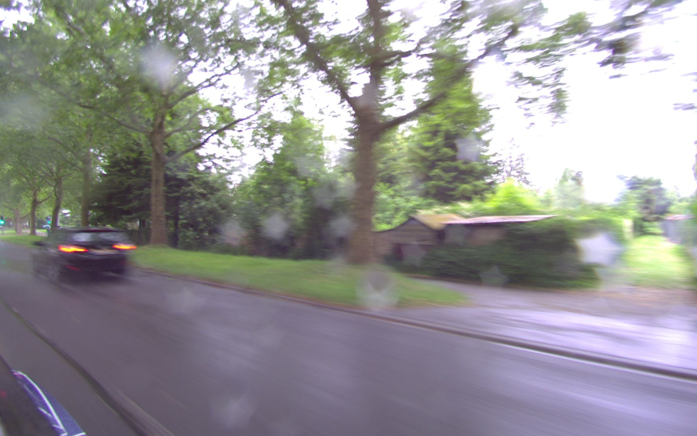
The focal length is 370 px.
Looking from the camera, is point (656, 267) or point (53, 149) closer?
point (656, 267)

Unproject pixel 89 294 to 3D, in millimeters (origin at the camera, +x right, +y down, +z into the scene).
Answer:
(-5870, 1683, 8298)

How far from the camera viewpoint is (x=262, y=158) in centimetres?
2524

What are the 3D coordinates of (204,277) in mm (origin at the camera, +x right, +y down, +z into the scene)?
(-3849, 1551, 9843)

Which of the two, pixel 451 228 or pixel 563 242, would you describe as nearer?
pixel 563 242

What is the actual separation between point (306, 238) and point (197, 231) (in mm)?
15211

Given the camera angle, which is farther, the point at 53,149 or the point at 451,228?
the point at 53,149

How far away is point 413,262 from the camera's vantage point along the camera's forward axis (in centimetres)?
1585

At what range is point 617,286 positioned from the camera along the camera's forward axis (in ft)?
40.1

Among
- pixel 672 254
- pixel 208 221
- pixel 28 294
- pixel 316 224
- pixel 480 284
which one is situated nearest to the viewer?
pixel 28 294

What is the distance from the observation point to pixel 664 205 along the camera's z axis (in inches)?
1565

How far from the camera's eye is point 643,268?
52.6ft

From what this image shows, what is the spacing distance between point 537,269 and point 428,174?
783 inches

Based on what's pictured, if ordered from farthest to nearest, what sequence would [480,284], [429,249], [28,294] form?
1. [429,249]
2. [480,284]
3. [28,294]

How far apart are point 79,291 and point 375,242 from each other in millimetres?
7436

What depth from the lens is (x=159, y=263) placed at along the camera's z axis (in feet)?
42.1

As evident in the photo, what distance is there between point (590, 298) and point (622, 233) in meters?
5.87

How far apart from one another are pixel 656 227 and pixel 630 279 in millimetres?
48319

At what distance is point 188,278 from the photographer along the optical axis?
10.3 metres

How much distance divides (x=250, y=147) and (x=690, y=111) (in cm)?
2177

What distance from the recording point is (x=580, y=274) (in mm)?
12347

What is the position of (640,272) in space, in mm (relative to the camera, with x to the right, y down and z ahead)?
(11482, 2069, 14830)

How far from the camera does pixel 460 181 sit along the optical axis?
97.8 feet
